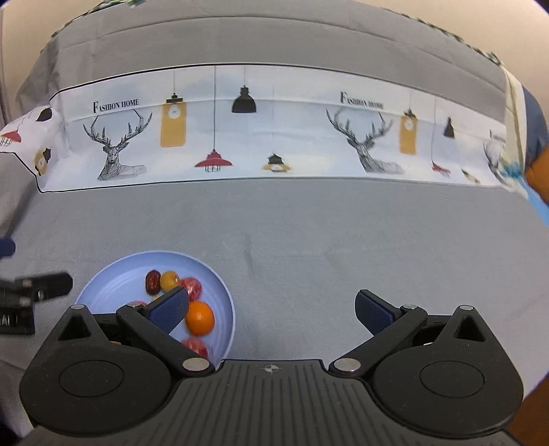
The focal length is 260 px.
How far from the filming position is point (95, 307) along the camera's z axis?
0.837 ft

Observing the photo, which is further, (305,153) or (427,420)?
(305,153)

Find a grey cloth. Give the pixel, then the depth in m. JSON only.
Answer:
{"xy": [326, 240], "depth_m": 0.388}

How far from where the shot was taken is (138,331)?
6.9cm

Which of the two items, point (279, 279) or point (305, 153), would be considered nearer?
point (279, 279)

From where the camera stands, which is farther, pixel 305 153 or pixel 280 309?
pixel 305 153

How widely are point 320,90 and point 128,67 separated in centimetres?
47.7

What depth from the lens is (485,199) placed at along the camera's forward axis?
0.548m

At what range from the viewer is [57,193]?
431 millimetres

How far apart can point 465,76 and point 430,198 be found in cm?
49.8

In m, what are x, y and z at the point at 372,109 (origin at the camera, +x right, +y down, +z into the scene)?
(0.262, -0.318, 0.585)

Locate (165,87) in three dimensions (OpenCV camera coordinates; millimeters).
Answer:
(-255, -340, 501)

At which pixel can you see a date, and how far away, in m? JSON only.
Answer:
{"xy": [153, 281], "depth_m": 0.287}

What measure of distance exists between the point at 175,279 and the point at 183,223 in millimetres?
131

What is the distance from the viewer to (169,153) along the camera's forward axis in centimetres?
54.2

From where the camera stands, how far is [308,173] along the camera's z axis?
0.536 meters

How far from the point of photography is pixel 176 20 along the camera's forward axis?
1.372 ft

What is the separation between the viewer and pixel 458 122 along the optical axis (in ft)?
2.003

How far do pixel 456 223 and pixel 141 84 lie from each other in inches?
30.82
